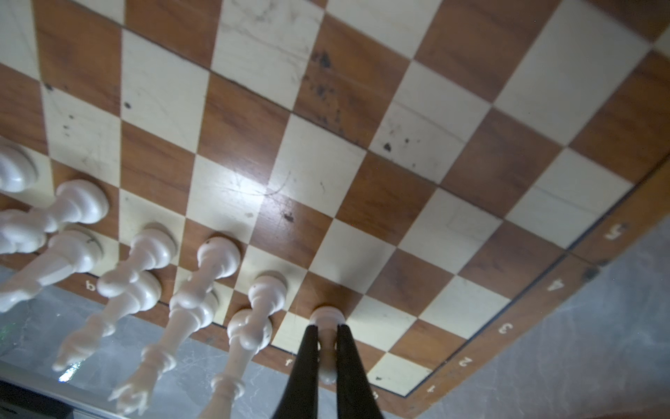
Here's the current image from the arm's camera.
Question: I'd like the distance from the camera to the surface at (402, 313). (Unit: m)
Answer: approx. 0.100 m

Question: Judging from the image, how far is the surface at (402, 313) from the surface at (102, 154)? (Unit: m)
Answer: approx. 0.128 m

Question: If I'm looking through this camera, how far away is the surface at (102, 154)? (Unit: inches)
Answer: approx. 3.3 in

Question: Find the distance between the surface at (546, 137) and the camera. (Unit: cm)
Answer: approx. 6.7 cm

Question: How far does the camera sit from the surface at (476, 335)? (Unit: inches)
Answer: approx. 4.0 in

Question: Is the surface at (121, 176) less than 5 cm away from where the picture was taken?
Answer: no

